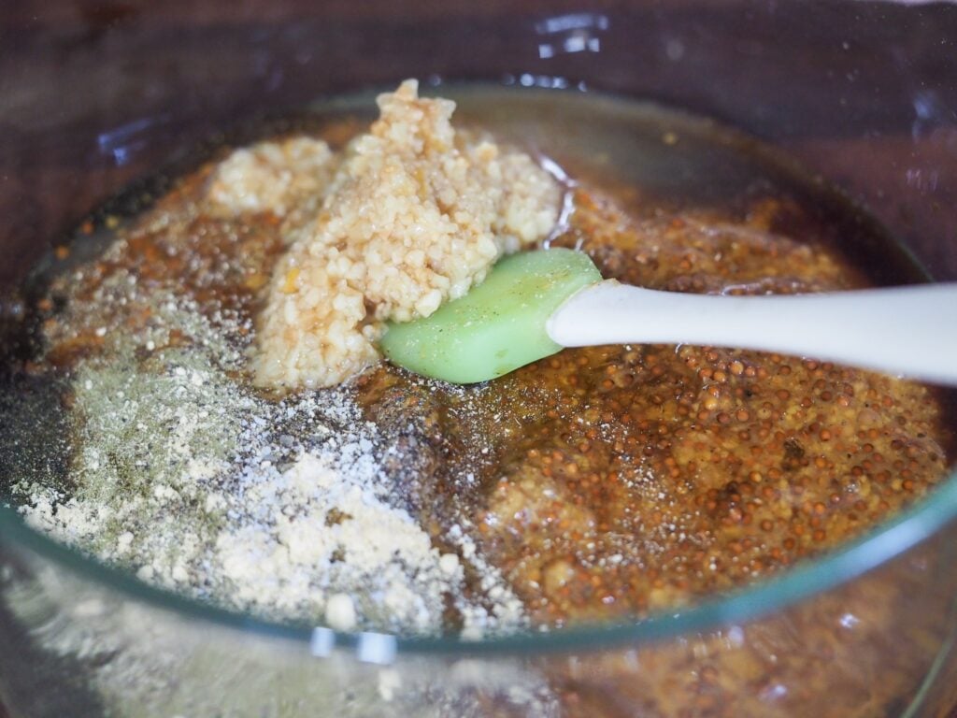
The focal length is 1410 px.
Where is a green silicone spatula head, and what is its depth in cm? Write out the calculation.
Pixel: (492, 320)
Opposite edges: (401, 366), (592, 265)
Size in pixels = sqrt((592 - 401)**2 + (366 - 265)**2) = 216 px
Physical size ~ 3.9 cm
Distance = focal length * physical size / size in pixels = 1410 * 3.9 / 216 = 25.5 cm
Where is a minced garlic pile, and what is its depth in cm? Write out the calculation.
Pixel: (393, 238)
Opposite edges: (255, 367), (493, 144)
Size in pixels = sqrt((493 - 255)**2 + (367 - 144)**2) = 326 px
Physical size ~ 6.0 cm
Distance = focal length * physical size / size in pixels = 1410 * 6.0 / 326 = 26.0 cm
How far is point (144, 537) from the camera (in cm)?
22.8
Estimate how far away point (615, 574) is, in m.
0.23
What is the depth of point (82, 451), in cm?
25.0
